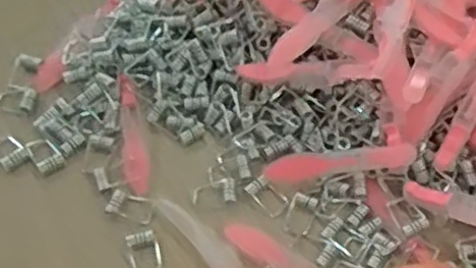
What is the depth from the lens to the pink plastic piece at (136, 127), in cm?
39.8
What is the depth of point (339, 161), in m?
0.369
